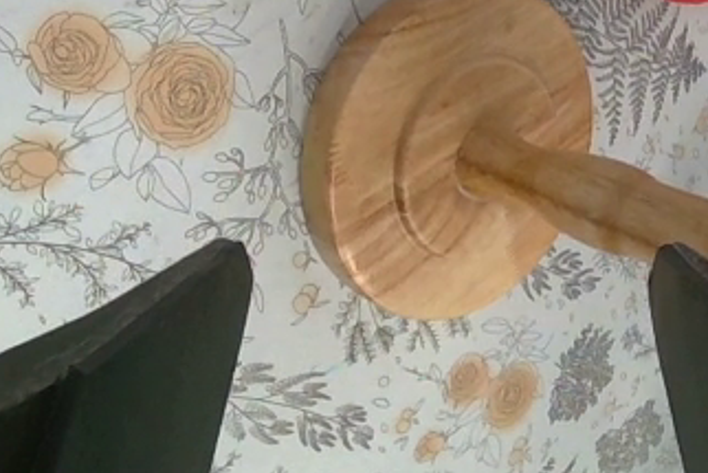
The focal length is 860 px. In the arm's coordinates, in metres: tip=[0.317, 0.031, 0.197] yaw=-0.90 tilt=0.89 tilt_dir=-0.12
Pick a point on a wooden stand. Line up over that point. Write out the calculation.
Wooden stand: pixel (449, 166)
Where the gripper would land: (84, 75)
Error right in the image ≈ 0.134 m
Error up in the image ≈ -0.054 m
Image right, in the arm's axes = (cos(yaw), sin(yaw)) = (cos(-0.90), sin(-0.90)) = (0.622, -0.783)
Image up, in the arm's axes = (-sin(yaw), cos(yaw)) = (0.783, 0.622)
Move = error right × image right + error up × image up = 0.134 × (0.622, -0.783) + (-0.054) × (0.783, 0.622) = (0.041, -0.139) m
Goal = tip + move = (0.317, 0.031) + (0.041, -0.139) = (0.358, -0.108) m
Distance to move = √(0.041² + (-0.139)²) = 0.145 m
Lined up before the move (within 0.02 m)? 0.145 ≥ 0.02, so no
